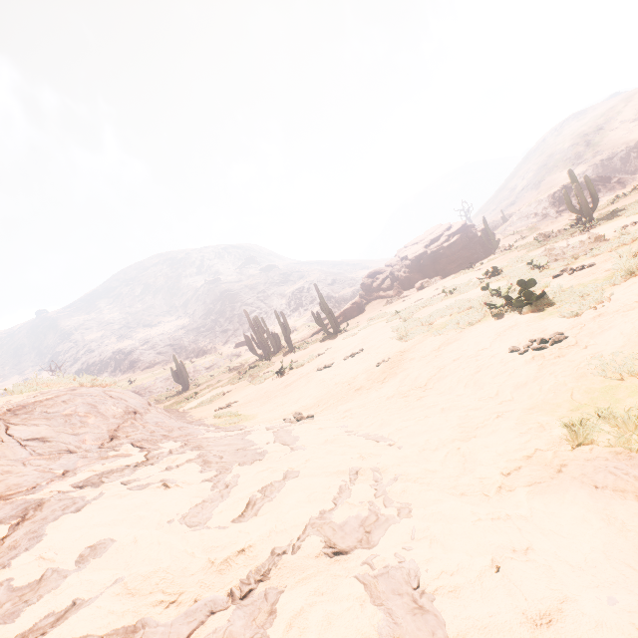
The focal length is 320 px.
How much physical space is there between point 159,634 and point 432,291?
20.6 m

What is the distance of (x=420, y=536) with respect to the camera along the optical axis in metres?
1.55

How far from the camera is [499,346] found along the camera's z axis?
5.10 meters

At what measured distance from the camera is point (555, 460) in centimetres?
211

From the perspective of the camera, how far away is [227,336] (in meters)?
63.4

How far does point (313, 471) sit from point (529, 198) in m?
76.0

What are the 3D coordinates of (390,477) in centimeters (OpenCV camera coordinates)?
(50, 111, 225)

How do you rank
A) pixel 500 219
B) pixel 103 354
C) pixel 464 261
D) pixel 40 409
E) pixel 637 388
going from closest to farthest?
pixel 637 388, pixel 40 409, pixel 464 261, pixel 500 219, pixel 103 354

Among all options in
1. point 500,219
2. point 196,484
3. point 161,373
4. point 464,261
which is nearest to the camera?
point 196,484

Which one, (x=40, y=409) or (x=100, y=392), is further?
(x=100, y=392)

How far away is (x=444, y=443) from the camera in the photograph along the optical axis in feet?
9.11

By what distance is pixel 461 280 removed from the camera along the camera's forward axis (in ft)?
60.2

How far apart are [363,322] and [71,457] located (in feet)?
64.4

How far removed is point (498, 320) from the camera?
263 inches

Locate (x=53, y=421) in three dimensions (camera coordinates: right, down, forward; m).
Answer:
(-2.88, 1.11, 3.46)

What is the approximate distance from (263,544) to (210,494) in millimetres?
702

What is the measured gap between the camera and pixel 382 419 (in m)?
3.94

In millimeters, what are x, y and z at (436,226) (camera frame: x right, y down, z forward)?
(12473, -9819, 33969)

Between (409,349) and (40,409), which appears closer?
(40,409)

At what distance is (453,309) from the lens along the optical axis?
984 centimetres

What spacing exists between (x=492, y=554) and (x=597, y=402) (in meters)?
2.07

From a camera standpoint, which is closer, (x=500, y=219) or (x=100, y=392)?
(x=100, y=392)

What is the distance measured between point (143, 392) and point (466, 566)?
42.7 m
